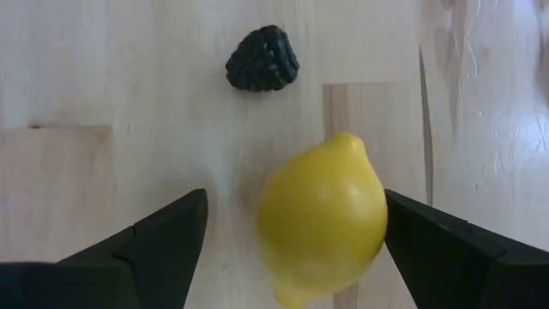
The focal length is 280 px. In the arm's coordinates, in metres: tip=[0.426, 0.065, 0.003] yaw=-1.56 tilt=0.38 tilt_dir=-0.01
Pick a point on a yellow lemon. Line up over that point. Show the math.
Yellow lemon: at (322, 218)
Going straight down, the gripper lands at: (299, 200)
Gap right in the picture: about 0.003 m
Gap up in the picture: about -0.001 m
Picture right, in the arm's axes = (cos(yaw), sin(yaw)) = (cos(-1.56), sin(-1.56)) = (0.011, -1.000)
Picture up, in the arm's axes = (-sin(yaw), cos(yaw)) = (1.000, 0.011)
Move = gap right * picture right + gap up * picture up = 0.003 * (0.011, -1.000) + (-0.001) * (1.000, 0.011) = (-0.001, -0.003) m
Goal = tip + move = (0.426, 0.065) + (-0.001, -0.003) = (0.425, 0.062) m
Distance to move = sqrt((-0.001)^2 + (-0.003)^2) = 0.003 m
Lined up already (within 0.02 m)? 0.003 < 0.02, so yes
